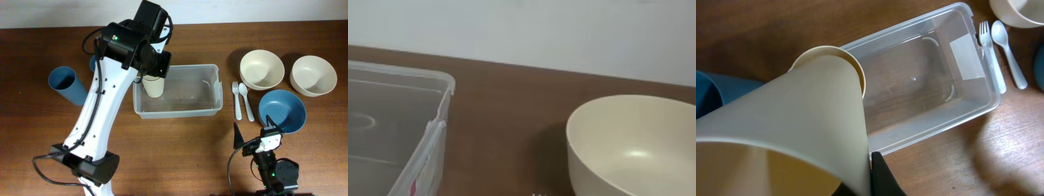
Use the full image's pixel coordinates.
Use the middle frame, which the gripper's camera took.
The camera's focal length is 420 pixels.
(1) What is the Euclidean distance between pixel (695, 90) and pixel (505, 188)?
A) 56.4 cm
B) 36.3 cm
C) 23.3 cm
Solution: B)
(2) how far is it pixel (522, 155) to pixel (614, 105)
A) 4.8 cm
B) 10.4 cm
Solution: B)
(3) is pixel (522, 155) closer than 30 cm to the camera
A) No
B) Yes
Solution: A)
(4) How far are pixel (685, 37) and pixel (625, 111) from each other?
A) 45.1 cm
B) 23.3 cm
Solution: B)
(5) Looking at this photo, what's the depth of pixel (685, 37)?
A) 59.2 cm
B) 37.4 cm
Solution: A)
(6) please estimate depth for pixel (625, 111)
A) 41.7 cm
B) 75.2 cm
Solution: A)
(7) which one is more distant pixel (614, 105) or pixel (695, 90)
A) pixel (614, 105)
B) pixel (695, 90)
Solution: B)
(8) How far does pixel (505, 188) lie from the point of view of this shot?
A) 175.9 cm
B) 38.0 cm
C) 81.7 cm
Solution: B)
